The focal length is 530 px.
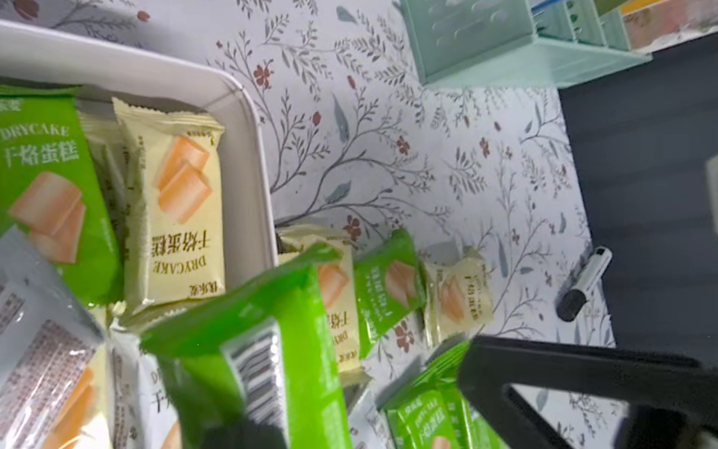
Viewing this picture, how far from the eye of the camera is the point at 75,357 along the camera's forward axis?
0.535ft

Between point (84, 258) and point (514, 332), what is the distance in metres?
0.386

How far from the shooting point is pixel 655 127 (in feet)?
2.262

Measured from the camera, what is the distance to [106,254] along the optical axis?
0.181 m

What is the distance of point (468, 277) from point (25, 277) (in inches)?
12.42

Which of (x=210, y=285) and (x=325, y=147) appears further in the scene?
(x=325, y=147)

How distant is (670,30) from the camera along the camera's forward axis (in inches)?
23.53

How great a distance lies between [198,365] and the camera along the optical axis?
8.9 centimetres

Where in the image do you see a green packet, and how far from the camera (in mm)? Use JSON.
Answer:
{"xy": [264, 376], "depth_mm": 95}

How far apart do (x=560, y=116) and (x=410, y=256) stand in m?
0.390

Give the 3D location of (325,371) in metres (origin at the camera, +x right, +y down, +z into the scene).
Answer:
(-0.007, 0.026, 0.106)

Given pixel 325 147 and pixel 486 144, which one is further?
pixel 486 144

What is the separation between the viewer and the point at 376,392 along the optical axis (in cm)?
34.1

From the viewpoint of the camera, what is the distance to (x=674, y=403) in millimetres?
190

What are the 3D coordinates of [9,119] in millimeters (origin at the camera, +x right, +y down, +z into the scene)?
(-121, -33, 161)

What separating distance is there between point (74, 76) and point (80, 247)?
63 mm

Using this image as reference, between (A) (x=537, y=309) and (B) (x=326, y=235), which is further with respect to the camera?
(A) (x=537, y=309)

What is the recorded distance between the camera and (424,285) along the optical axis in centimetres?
37.3
